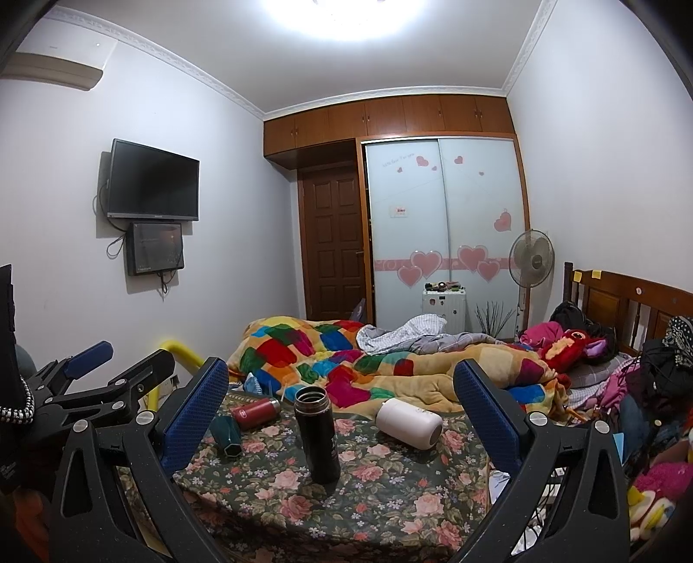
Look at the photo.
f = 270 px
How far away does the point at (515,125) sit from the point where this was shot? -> 1.80 m
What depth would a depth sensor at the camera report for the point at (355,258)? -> 3.08 m
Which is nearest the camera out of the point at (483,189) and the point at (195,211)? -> the point at (195,211)
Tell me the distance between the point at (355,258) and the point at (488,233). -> 1.51 m
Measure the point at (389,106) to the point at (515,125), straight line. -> 1.26 m
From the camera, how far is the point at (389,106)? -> 2.13 m
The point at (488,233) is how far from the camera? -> 2.09 m
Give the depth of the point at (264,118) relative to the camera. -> 2.46 m
